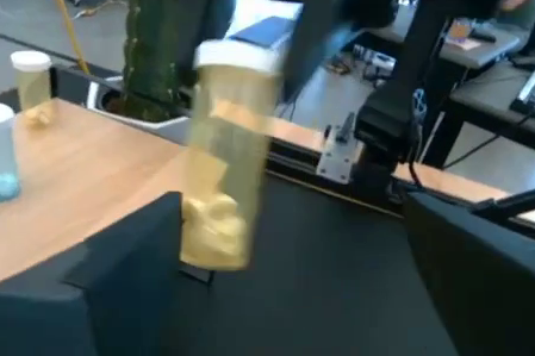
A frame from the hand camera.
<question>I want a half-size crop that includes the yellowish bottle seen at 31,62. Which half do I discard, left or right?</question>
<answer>right</answer>
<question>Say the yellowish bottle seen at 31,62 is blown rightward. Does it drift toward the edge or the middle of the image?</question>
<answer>the middle</answer>
